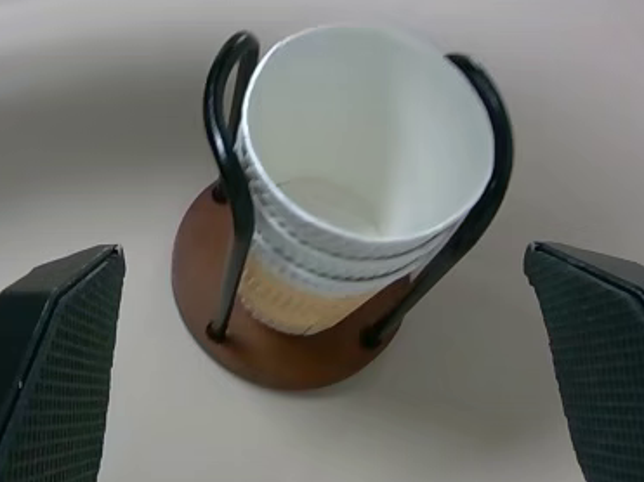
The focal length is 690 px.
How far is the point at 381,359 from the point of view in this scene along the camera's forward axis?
302mm

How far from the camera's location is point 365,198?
264 millimetres

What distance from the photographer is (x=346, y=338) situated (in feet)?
0.964

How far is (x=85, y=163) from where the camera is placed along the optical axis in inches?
12.26

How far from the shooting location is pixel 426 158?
235 millimetres

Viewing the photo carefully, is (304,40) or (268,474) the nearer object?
(304,40)

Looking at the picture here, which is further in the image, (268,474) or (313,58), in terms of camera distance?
(268,474)

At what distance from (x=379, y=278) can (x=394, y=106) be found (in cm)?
6.0

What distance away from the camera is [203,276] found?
291mm

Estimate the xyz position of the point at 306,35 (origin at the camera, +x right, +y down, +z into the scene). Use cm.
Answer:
(-0.5, -6.2, 20.4)

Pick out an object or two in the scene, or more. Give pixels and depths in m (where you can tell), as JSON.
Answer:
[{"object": "wire cup holder", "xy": [230, 146]}, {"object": "paper cups", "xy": [353, 174], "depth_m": 0.260}]

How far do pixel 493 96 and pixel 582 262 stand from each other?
122mm

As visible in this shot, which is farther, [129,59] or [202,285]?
[129,59]

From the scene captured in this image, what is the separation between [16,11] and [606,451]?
35.0cm

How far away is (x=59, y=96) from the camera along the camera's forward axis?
0.324 metres

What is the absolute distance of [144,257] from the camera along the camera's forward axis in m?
0.298

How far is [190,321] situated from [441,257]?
4.52 inches

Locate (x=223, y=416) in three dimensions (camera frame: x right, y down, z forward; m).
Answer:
(-0.040, 0.070, 0.278)
